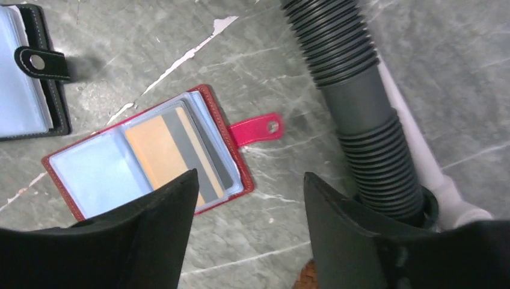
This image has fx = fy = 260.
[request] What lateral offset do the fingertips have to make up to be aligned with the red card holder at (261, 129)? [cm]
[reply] 0.7 cm to the right.
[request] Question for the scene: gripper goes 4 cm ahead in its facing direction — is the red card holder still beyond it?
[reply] Yes.
